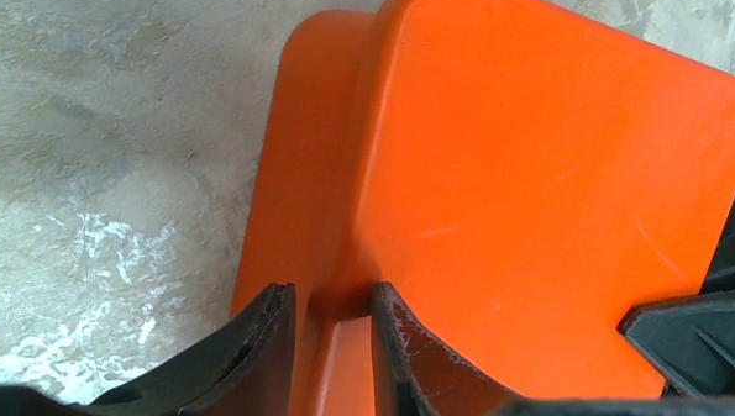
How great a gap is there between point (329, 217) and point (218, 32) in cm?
7.3

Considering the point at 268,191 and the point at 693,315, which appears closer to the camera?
the point at 268,191

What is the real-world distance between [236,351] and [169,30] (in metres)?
0.109

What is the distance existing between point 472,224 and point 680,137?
8.7 cm

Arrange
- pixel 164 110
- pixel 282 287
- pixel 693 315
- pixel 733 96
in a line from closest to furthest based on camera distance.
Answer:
pixel 282 287 → pixel 164 110 → pixel 733 96 → pixel 693 315

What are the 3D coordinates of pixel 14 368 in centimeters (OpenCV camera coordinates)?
(-11.2, 5.1, 16.4)

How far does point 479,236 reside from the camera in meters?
0.157

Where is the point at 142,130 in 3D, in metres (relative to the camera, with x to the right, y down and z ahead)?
(-0.070, -0.024, 0.164)

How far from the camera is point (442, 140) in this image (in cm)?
14.2

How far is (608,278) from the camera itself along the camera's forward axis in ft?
0.625

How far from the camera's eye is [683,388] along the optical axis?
220 mm

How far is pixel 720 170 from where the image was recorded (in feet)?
0.652

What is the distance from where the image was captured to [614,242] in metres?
0.186

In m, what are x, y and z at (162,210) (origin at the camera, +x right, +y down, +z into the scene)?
(-0.068, 0.001, 0.175)

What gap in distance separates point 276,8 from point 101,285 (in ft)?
0.354

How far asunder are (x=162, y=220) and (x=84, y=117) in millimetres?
41

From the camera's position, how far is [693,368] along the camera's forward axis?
22.0cm

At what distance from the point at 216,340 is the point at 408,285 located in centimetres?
6.6

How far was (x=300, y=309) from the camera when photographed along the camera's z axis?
149 millimetres

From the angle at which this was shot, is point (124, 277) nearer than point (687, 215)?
Yes

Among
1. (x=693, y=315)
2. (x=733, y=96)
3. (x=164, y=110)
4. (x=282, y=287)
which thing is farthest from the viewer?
(x=693, y=315)

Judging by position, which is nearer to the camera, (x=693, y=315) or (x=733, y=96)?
(x=733, y=96)

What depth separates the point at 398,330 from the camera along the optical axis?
0.105m
